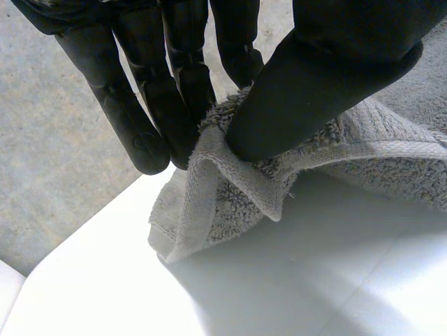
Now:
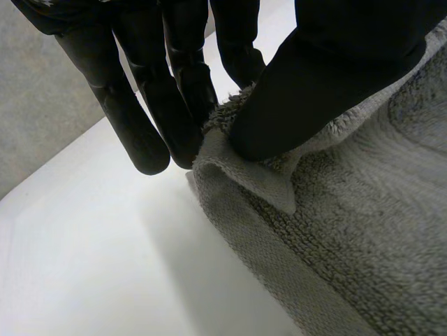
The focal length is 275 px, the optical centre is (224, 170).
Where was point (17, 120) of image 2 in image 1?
[57, 189]
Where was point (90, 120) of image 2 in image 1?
[121, 186]
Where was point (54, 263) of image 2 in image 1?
out of view
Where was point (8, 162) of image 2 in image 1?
[46, 229]
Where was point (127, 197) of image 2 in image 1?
[143, 267]
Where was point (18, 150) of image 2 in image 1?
[56, 217]
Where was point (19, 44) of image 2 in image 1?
[63, 124]
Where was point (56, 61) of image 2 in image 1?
[93, 135]
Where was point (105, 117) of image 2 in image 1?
[134, 182]
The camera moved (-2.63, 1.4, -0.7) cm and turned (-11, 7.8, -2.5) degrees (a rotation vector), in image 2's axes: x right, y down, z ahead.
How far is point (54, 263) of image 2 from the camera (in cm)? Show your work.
Match in image 1: out of view, so can't triangulate
Depth by eye: about 30.5 cm
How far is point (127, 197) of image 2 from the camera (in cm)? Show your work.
Match in image 1: (143, 267)
Lens distortion: small
Without the rotation = (143, 267) rotated by (11, -7.8, 2.5) degrees = (102, 210)
Disparity in x = 102 - 127 = -25 px
Pixels from centre = 102 - 224 = -122 px
Depth = (focal length * move right - pixels from centre * move ahead) / disparity = (275 * (-2.63) - (-122) * (-0.7)) / (-25) = (-723.25 - 85.4) / (-25) = -808.65 / (-25) = 32.3 cm
